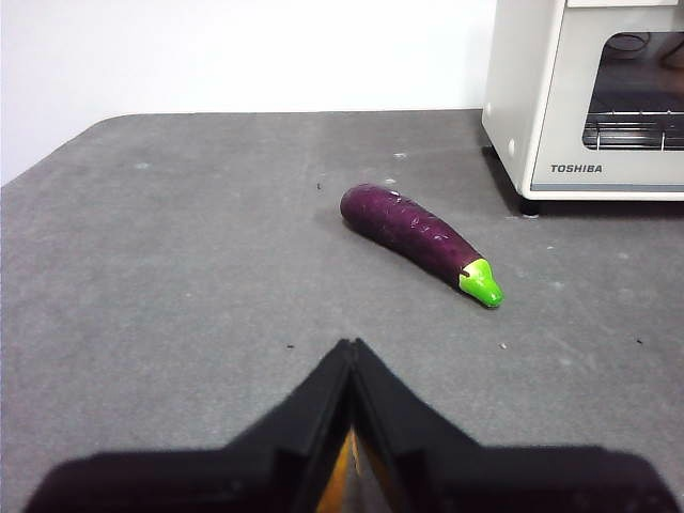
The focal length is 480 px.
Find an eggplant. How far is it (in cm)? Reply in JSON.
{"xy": [376, 211], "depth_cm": 38.9}
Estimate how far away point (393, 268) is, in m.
0.37
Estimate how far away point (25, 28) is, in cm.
66.5
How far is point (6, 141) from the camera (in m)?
0.74
